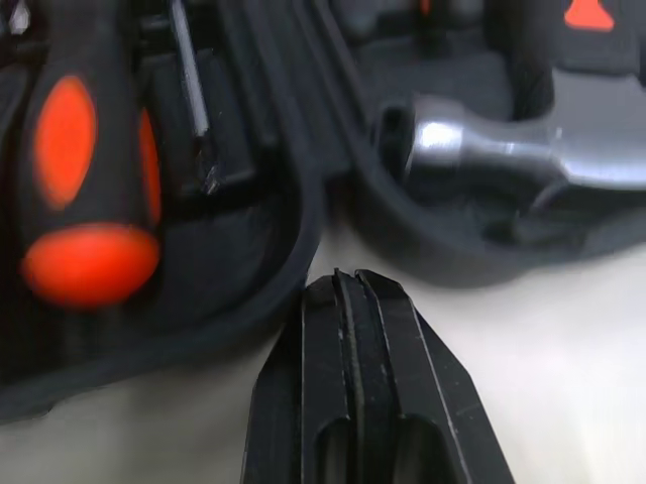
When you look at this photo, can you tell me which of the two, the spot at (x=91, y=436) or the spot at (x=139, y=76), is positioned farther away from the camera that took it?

spot at (x=139, y=76)

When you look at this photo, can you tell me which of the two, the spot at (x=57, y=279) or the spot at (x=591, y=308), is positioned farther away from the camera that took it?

spot at (x=591, y=308)

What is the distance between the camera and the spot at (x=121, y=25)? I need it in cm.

10.8

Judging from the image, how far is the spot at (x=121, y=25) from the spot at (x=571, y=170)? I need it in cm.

12.1

